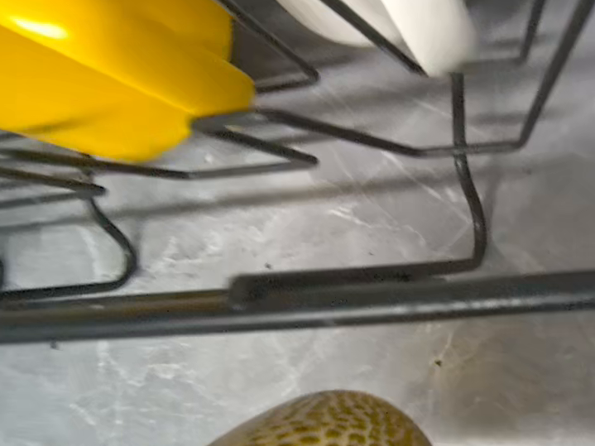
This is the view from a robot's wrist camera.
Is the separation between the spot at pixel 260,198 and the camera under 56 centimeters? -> yes
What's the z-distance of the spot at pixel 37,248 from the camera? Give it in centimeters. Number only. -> 29.5
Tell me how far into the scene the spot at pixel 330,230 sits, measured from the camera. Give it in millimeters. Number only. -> 216
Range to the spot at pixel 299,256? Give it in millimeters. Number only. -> 222
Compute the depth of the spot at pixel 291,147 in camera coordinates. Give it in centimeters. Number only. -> 23.0
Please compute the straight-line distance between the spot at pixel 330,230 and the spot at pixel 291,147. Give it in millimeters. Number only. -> 35
